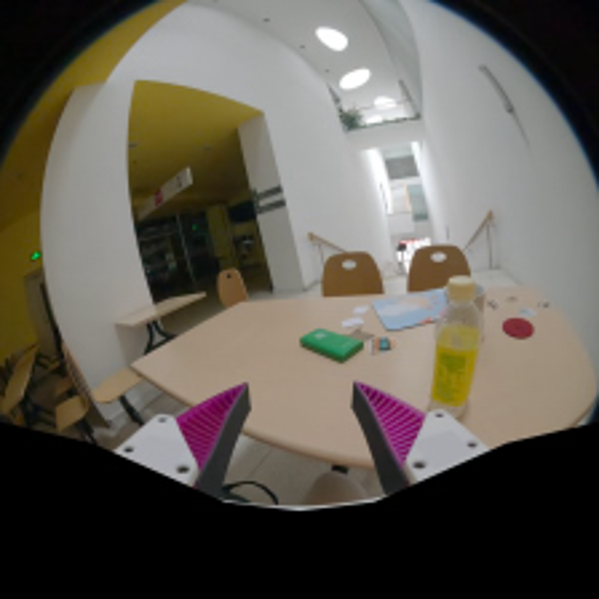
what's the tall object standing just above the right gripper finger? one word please bottle
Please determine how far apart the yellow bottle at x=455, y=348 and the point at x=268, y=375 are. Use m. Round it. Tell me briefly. 0.3 m or so.
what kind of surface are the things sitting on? they're on a light wood-coloured table in a big indoor space with white walls.
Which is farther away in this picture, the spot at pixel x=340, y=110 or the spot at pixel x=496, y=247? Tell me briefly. The more distant is the spot at pixel x=340, y=110.
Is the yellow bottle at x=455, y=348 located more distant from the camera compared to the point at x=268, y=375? No
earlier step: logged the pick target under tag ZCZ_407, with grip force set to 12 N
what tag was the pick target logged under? the pick target was logged under tag ZCZ_407.
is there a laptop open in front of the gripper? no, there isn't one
